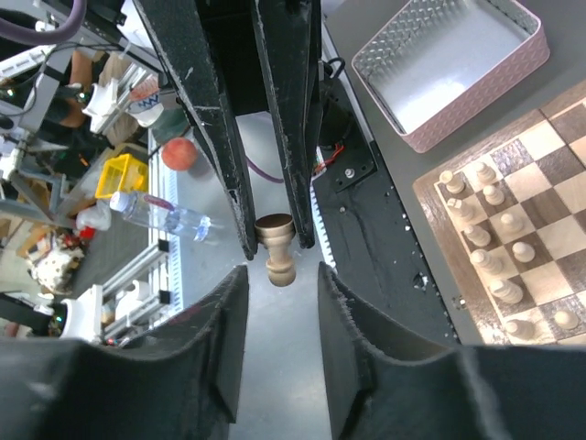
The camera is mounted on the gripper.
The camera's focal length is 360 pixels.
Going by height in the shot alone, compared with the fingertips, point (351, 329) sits lower.
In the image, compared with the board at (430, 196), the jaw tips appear lower.
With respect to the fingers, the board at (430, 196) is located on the right.
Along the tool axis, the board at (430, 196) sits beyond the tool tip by 20.2 centimetres.
